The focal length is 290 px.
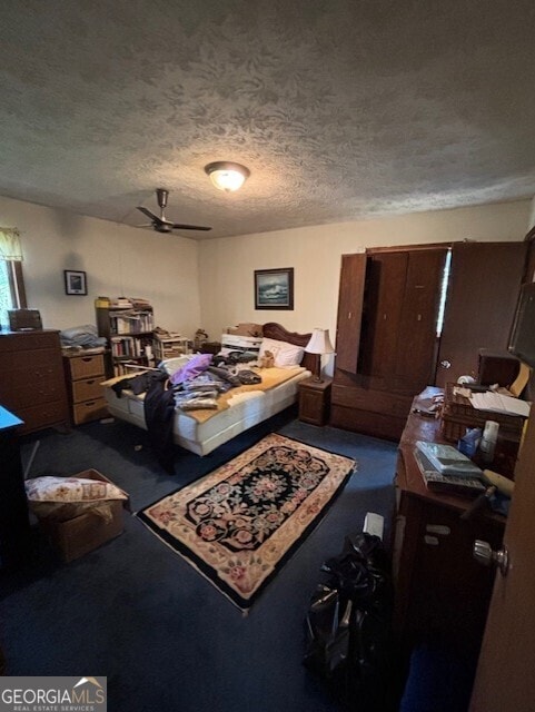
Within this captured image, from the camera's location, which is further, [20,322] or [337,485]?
[20,322]

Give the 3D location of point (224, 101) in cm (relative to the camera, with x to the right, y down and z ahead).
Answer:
(-21, -125, 143)

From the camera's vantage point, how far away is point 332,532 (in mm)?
1918

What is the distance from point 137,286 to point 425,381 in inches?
154

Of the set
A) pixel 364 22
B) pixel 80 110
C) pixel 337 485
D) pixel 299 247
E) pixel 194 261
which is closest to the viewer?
pixel 364 22

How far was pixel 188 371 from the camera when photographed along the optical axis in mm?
3123

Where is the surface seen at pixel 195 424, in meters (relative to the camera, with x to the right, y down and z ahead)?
(-0.58, 0.55, 2.32)

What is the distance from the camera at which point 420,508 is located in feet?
3.61

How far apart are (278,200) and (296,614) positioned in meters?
3.19

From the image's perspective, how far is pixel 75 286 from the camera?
356 cm

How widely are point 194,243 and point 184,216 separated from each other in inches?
56.8

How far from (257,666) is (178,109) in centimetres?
261

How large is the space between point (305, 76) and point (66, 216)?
11.0 feet

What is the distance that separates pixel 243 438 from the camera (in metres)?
3.13

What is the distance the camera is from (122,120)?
161 cm

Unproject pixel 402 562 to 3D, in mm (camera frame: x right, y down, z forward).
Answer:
(530, 812, 1146)

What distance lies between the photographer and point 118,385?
9.77 ft

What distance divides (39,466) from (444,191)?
14.1 feet

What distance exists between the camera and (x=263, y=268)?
4.37 meters

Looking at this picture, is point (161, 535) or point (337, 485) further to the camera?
point (337, 485)

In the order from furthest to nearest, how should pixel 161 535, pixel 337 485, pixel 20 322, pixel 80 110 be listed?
pixel 20 322 > pixel 337 485 > pixel 161 535 > pixel 80 110

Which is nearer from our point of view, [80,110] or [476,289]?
[80,110]

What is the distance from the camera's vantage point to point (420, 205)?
296cm
